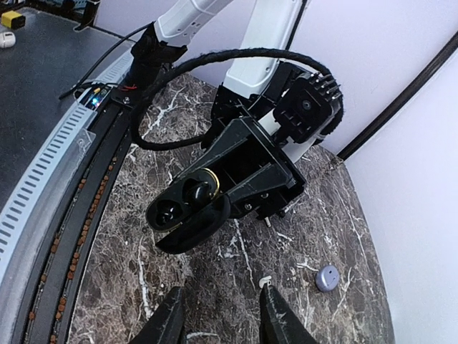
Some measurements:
- offset to the glossy black clamshell charging case at (x=187, y=209), gripper frame: Left 21 mm, up 4 mm, forward 61 mm.
- end effector approach offset of the tiny white earbud at (x=263, y=280): 189 mm.
